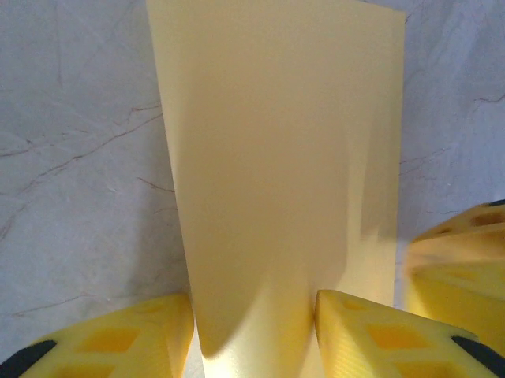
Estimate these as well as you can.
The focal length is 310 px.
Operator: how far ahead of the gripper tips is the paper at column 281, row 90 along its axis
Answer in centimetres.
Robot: 2.7
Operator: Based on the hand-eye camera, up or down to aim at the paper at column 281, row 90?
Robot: up
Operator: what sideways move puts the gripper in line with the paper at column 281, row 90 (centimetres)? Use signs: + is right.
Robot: 0.9
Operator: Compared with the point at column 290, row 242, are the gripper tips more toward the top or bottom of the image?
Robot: bottom
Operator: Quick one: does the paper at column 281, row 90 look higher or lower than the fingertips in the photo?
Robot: higher
